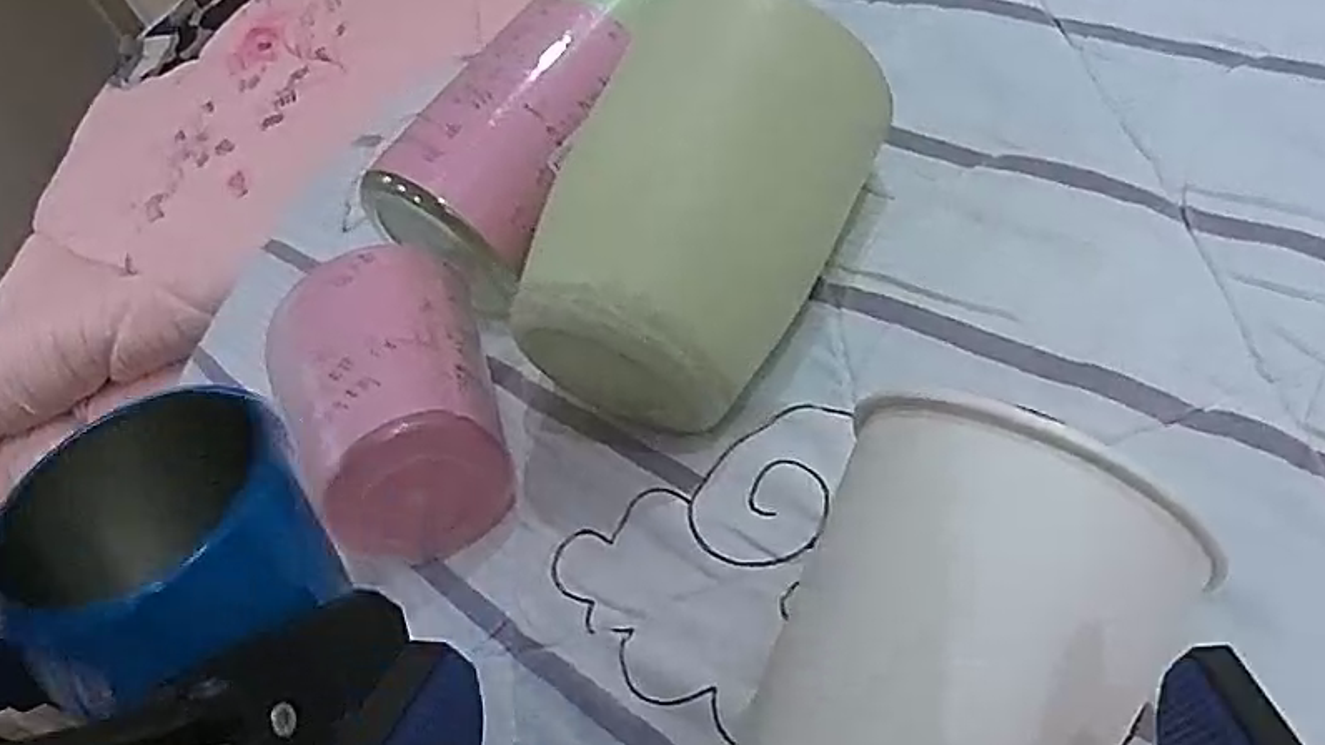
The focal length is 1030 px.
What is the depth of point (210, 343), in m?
0.391
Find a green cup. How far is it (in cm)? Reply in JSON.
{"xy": [698, 208], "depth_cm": 23.8}
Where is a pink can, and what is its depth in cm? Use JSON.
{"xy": [375, 343], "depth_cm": 24.9}
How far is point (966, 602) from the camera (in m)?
0.147
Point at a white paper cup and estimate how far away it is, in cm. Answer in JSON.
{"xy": [994, 599], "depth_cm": 14.6}
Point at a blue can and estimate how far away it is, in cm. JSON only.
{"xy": [162, 539], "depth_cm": 16.6}
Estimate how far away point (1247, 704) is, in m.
0.096
